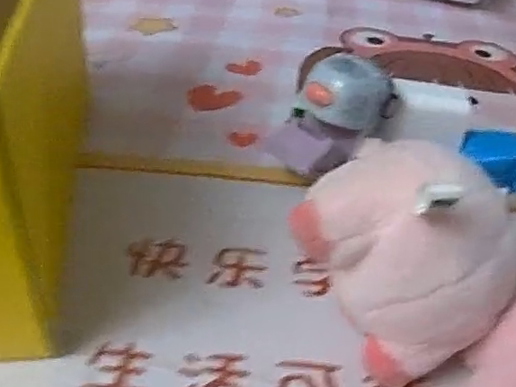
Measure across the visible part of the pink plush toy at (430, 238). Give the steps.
Real span ≈ 7.0 cm
Edge pixels: (332, 291), (506, 198)
Span in the image = √((506 - 332)² + (291 - 198)²) = 197 px
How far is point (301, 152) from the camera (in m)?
0.331
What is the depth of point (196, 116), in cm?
39.6
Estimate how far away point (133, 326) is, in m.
0.276
